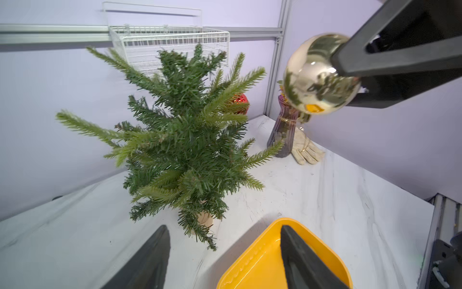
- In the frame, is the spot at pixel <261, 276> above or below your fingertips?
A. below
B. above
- A.
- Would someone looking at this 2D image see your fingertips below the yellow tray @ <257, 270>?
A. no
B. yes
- A.
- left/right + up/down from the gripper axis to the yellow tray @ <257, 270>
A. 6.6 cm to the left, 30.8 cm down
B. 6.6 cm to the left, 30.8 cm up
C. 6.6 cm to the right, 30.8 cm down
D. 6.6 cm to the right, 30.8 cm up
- C.
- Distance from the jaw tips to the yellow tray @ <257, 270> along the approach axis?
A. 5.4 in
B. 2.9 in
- A.
